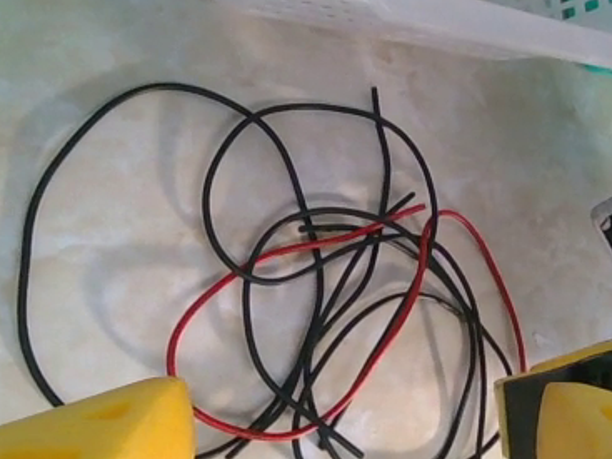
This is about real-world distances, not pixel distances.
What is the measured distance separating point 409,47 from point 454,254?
0.387 feet

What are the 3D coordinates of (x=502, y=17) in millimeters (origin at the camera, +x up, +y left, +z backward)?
(83, -77, -247)

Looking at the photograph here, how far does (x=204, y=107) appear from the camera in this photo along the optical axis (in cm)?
29.5

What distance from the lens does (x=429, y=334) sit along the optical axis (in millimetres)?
339

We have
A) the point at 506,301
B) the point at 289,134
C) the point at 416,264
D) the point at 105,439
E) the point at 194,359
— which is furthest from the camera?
the point at 506,301

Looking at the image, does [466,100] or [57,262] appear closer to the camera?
[57,262]

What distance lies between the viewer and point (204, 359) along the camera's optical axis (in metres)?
0.281

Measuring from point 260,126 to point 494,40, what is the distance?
0.112 meters

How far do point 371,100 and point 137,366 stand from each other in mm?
173

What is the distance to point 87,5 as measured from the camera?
276 millimetres

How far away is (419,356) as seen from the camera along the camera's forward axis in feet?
1.095

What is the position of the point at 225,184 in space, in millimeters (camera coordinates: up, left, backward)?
(20, 35, -296)

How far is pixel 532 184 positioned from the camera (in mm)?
393

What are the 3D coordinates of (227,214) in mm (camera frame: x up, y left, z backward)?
(7, 34, -294)

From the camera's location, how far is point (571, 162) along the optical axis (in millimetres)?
415

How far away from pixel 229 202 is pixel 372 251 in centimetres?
7.7

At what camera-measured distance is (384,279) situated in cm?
33.0

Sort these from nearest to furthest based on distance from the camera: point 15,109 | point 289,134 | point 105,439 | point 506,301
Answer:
point 105,439, point 15,109, point 289,134, point 506,301

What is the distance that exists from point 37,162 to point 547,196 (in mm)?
290

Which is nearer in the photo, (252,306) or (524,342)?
(252,306)

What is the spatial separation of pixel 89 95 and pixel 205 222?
7.0 cm

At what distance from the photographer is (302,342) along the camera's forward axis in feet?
0.996

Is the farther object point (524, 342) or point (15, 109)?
point (524, 342)
